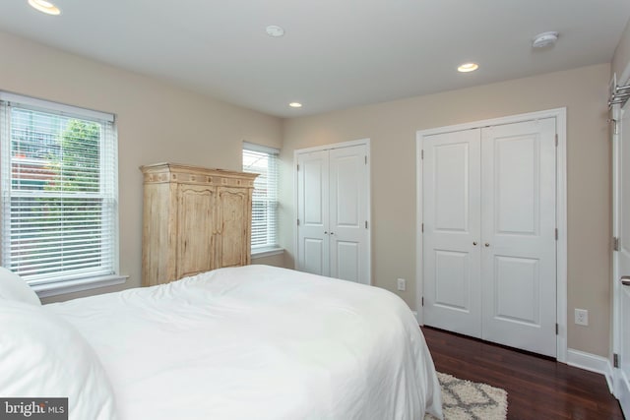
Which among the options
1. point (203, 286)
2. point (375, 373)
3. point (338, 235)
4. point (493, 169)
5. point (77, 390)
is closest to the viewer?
point (77, 390)

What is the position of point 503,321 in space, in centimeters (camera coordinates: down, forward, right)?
(106, 302, 180)

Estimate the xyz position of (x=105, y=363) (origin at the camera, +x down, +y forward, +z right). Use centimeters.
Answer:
(54, 110, -73)

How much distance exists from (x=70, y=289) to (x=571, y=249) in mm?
4174

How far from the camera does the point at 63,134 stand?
2590mm

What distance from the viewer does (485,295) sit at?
312cm

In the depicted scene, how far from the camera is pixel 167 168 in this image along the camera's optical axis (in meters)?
2.77

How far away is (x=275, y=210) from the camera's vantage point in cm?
462

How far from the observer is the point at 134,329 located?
1.42 m

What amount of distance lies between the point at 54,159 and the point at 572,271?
173 inches

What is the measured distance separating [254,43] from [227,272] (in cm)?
178

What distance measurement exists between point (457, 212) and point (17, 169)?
3.83m

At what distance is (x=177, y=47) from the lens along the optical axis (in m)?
2.44

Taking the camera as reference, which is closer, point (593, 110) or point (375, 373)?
point (375, 373)

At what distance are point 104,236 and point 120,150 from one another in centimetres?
79

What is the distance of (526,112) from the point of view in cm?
290

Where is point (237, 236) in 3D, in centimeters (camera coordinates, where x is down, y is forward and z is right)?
(28, 335, -82)

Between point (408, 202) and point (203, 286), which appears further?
point (408, 202)

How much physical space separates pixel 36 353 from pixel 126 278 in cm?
241

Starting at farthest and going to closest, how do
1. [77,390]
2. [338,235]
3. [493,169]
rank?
[338,235] → [493,169] → [77,390]

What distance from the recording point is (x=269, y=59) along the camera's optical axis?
2619 mm

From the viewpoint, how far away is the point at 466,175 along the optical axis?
3.21 meters

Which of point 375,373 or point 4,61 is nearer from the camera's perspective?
point 375,373
